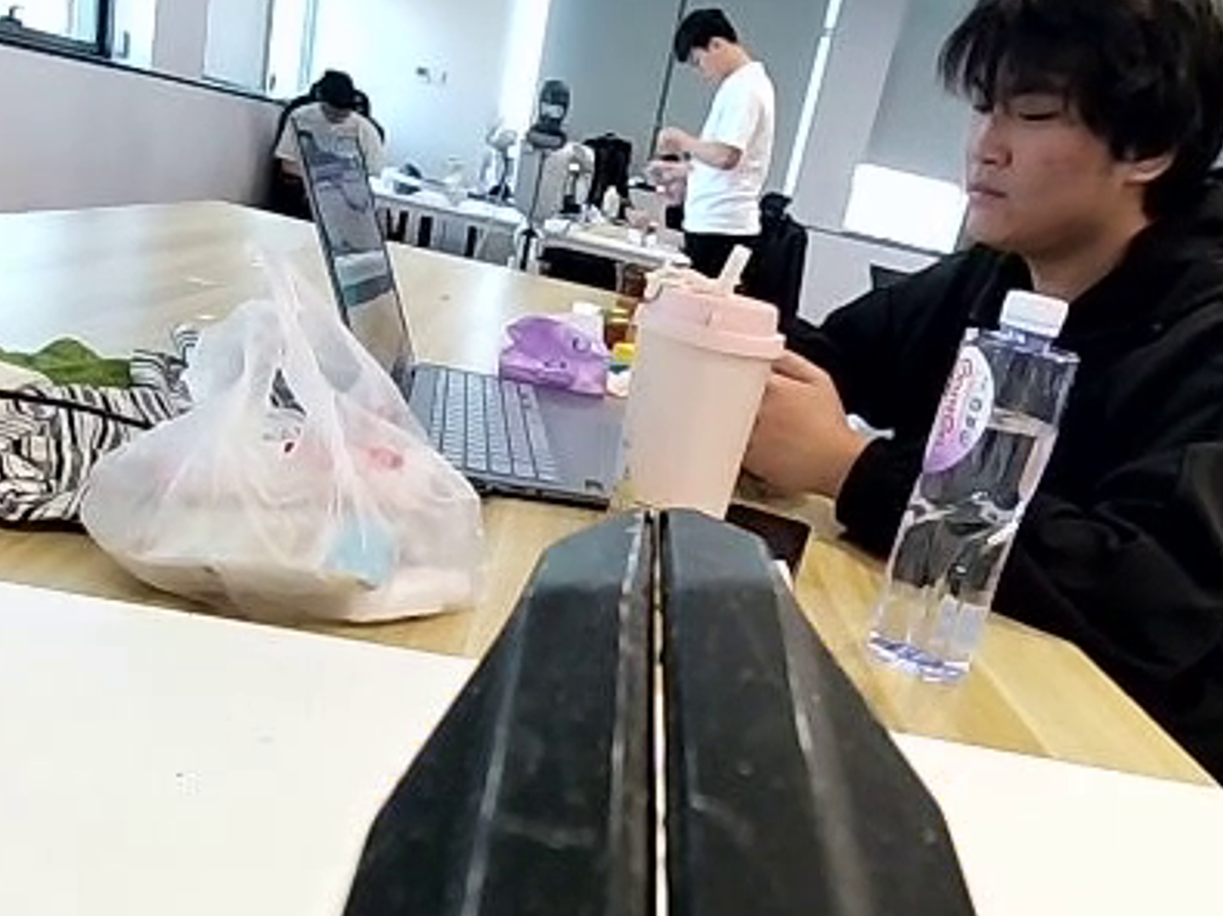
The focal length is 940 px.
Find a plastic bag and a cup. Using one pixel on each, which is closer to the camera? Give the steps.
Plastic bag: pixel (295, 496), depth ≈ 47.2 cm
Cup: pixel (707, 348), depth ≈ 56.9 cm
Comparison: 47.2 < 56.9
Closer: plastic bag
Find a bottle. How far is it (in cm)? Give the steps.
Pixel: (1010, 379)
Edges: (915, 673), (1038, 296)
Span in pixels = √((1038 − 915)² + (673 − 296)²) = 397 px
Actual span ≈ 23.1 cm
Depth = focal length × actual span ÷ span in pixels = 940 × 23.1 ÷ 397 = 54.7 cm
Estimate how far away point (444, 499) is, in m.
0.555
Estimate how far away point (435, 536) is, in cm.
53.4
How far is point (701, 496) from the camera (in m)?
0.609
